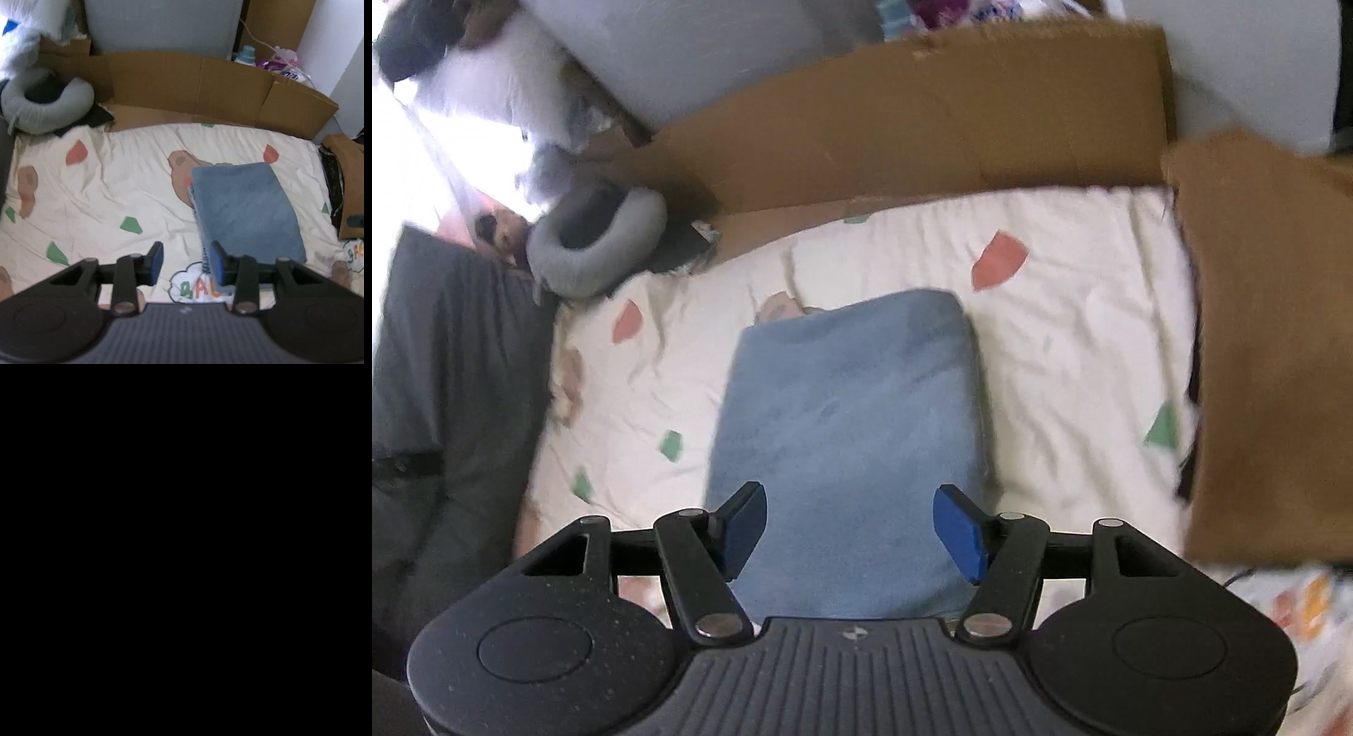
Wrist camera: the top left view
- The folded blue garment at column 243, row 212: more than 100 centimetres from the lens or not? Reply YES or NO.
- NO
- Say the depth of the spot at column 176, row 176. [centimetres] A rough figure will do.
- 53 centimetres
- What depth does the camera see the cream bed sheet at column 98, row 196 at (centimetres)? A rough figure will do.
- 49 centimetres
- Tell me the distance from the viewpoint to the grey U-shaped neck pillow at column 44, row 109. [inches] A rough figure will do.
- 17 inches
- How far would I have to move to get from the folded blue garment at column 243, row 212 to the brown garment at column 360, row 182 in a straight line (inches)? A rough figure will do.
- 15 inches
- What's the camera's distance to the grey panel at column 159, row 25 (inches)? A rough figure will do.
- 15 inches
